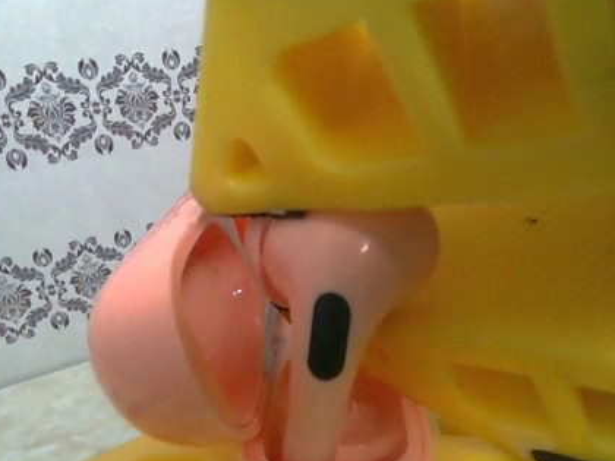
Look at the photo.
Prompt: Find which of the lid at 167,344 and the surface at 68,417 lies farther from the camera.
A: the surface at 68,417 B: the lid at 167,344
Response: A

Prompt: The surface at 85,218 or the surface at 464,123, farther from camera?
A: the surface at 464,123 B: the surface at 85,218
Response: B

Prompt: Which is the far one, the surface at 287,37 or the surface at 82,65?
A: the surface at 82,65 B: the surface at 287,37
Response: A

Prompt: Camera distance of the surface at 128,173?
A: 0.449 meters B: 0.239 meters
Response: A

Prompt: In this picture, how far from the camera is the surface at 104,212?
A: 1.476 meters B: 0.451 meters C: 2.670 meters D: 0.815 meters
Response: B

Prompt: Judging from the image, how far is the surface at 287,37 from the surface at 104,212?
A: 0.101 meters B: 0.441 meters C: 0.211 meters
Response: B

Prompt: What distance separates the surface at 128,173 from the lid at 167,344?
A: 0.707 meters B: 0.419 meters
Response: B

